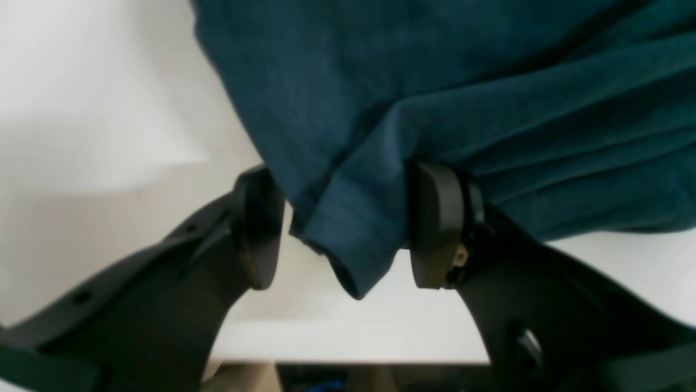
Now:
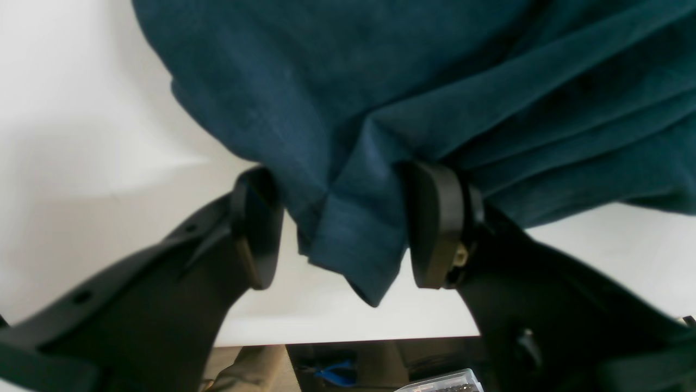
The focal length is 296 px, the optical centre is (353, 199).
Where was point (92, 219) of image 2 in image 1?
[91, 217]
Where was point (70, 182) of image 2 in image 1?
[71, 176]
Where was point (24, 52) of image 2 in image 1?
[37, 35]
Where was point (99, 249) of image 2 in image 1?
[95, 249]
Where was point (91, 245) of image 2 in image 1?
[86, 245]
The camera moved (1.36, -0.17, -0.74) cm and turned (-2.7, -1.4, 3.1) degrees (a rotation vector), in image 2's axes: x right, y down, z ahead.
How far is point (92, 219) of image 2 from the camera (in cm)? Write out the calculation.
In image 1: (91, 217)
Lens distortion: small
Without the rotation = (91, 217) rotated by (2.7, 1.4, -3.1) degrees = (105, 216)
Disparity in x = 105 − 92 = 13 px
Pixels from centre = 105 − 353 = -248 px
Depth = (focal length × move right − pixels from centre × move ahead) ÷ disparity = (296 × 1.36 − (-248) × (-0.74)) ÷ 13 = (402.56 − 183.52) ÷ 13 = 219.04 ÷ 13 = 16.8 cm
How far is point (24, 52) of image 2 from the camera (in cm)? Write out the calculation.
In image 1: (37, 35)
Lens distortion: too large to triangulate
Depth ≈ 13.1 cm
